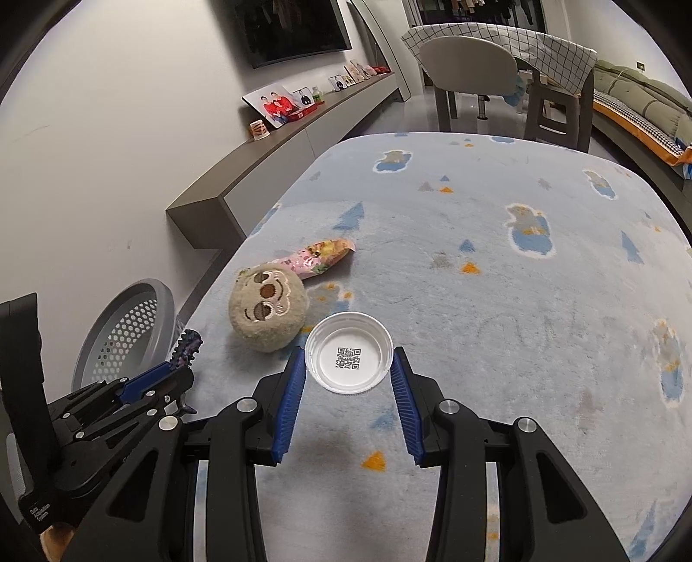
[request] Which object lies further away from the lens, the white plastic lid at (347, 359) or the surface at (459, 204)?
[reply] The surface at (459, 204).
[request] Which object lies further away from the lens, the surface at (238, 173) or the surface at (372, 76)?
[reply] The surface at (372, 76).
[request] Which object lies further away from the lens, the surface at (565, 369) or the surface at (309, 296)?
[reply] The surface at (309, 296).
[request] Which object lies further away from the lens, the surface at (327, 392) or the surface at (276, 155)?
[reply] The surface at (276, 155).
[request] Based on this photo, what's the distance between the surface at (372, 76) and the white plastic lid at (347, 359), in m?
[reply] 2.775 m.
